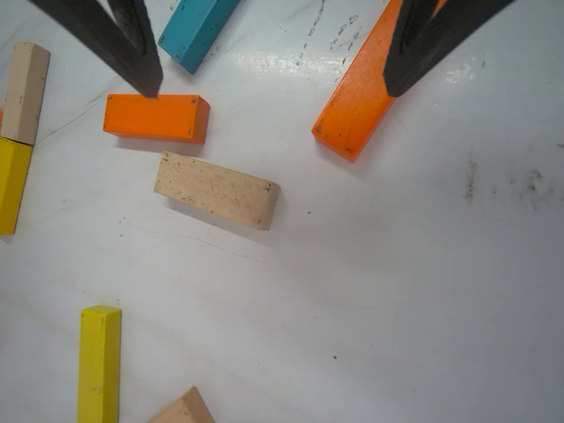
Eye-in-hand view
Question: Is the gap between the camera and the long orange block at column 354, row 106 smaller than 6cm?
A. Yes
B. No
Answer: B

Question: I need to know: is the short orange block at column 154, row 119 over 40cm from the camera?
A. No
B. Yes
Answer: A

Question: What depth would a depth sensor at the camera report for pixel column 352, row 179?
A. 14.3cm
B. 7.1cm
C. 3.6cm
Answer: A

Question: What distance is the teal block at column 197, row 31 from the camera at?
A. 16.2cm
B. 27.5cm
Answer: A

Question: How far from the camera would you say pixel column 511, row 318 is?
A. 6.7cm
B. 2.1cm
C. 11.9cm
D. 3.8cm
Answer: C

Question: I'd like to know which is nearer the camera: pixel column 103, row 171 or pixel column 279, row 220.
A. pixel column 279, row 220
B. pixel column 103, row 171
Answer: A

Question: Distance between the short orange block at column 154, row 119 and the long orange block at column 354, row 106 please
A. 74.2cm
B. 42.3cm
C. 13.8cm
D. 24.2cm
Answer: C

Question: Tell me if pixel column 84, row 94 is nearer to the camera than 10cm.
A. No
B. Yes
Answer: A

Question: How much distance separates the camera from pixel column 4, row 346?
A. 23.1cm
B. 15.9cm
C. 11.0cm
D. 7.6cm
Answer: A

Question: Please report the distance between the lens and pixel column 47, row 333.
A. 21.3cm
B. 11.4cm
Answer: A

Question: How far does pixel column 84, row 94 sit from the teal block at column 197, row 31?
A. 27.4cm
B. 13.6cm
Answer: B

